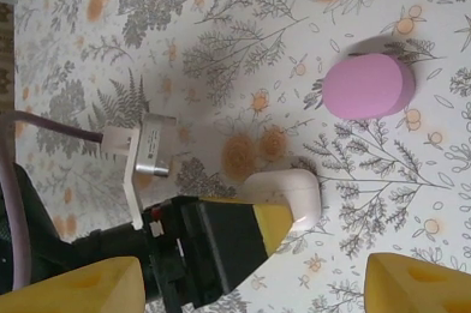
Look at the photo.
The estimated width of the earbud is 0.04 meters.
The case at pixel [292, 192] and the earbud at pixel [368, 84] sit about 0.10 meters from each other.
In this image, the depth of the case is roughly 0.34 meters.
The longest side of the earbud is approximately 0.06 meters.
